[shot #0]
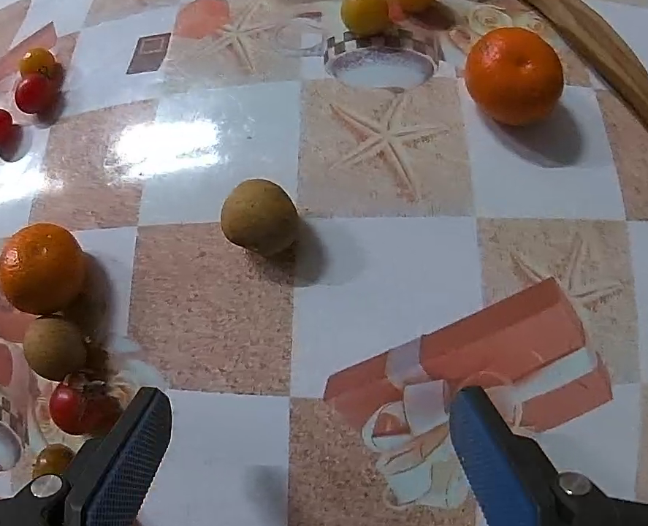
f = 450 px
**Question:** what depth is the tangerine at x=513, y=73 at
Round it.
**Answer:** About 5 inches.

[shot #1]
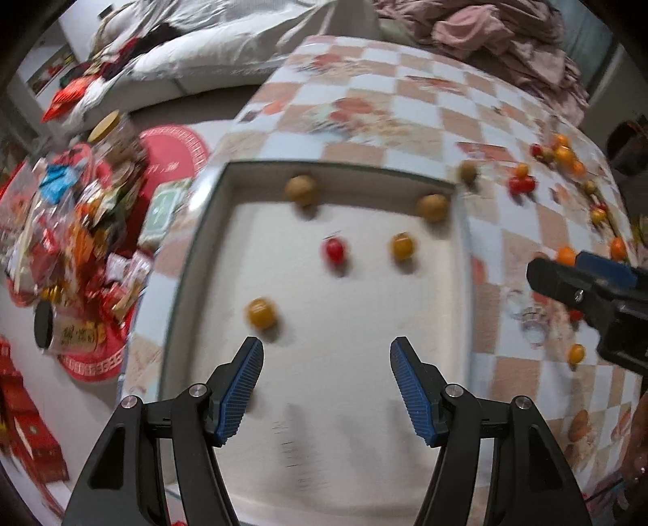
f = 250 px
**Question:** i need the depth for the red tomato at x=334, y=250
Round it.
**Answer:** About 7 inches.

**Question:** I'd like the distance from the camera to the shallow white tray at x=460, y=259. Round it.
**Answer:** About 7 inches.

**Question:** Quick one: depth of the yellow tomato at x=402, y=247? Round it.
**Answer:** About 7 inches.

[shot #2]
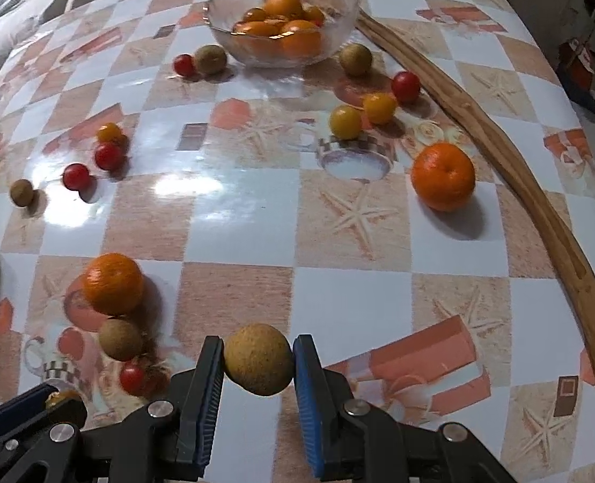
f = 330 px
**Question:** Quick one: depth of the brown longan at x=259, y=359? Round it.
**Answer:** About 4 inches.

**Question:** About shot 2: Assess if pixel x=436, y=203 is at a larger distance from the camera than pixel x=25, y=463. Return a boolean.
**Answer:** True

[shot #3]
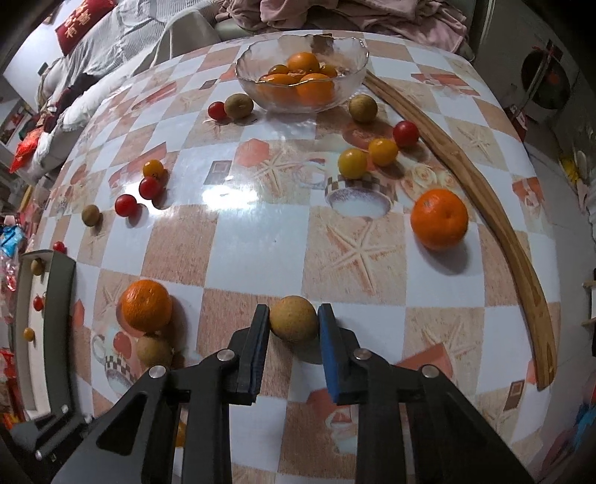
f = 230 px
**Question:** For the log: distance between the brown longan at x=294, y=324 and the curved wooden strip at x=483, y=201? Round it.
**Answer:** About 6 inches.

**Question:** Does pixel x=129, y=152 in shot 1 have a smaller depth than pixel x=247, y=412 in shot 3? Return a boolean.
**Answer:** False

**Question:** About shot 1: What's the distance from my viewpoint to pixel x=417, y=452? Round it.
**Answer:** About 6 inches.

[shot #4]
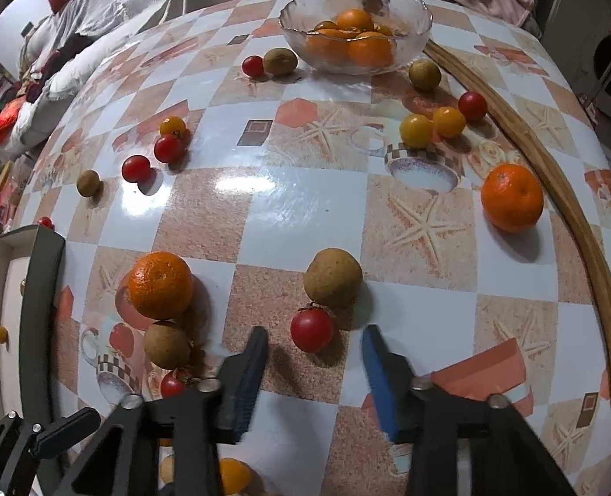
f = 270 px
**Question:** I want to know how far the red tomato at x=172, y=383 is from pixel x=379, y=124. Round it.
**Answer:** About 8 inches.

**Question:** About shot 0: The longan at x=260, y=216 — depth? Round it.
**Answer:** About 6 inches.

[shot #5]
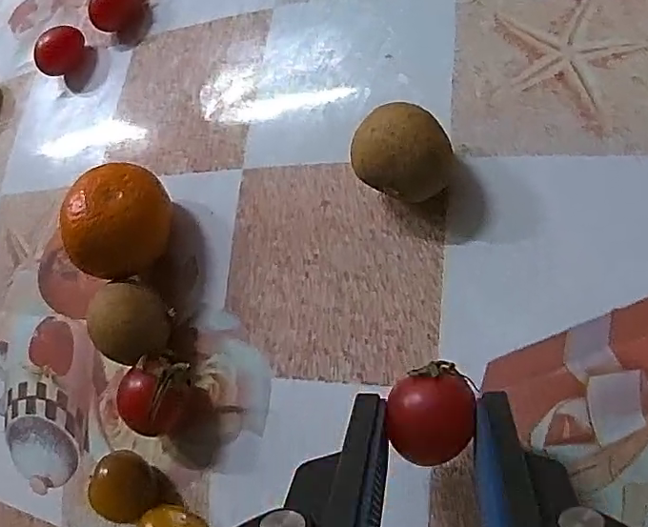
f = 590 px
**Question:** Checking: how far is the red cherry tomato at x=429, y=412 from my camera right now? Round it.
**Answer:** About 4 inches.

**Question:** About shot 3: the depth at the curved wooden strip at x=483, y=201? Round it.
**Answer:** About 5 inches.

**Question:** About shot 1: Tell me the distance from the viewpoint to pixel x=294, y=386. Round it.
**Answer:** About 6 inches.

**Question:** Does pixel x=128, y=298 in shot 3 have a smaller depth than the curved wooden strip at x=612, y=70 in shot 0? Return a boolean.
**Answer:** True

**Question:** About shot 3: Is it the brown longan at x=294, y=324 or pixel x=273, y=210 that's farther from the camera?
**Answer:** Pixel x=273, y=210.

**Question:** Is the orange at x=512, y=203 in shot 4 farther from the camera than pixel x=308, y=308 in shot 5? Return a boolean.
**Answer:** False

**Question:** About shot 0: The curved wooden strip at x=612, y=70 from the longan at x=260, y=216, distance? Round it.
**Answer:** About 6 inches.

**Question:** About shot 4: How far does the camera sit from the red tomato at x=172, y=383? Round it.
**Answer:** About 4 inches.

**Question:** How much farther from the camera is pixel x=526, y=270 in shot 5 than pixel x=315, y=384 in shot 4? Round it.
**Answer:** 1 inch.

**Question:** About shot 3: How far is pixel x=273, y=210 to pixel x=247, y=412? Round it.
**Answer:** About 5 inches.

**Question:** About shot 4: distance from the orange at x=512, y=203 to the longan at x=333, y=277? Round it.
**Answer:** About 4 inches.

